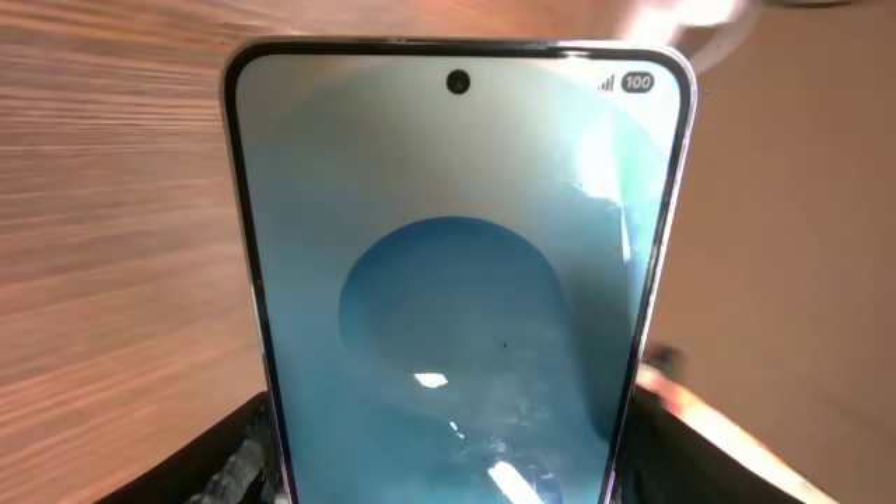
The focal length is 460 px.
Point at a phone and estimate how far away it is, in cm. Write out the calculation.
Pixel: (458, 165)
Endpoints: (249, 270), (658, 270)
Span in the image = 658 - 249 = 409 px
Actual span ≈ 7.4 cm
Distance = focal length * actual span / span in the image = 460 * 7.4 / 409 = 8.3 cm
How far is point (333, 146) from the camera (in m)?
0.075
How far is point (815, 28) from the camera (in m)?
0.621
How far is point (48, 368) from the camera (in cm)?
17.0
